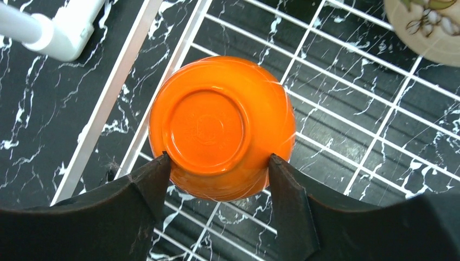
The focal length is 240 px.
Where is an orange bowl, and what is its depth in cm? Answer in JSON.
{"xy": [222, 120], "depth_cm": 13.8}
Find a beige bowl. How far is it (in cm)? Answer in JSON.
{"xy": [423, 19], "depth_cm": 15.1}
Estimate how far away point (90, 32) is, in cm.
24.9
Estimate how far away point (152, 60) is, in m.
0.25
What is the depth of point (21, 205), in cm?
27.6
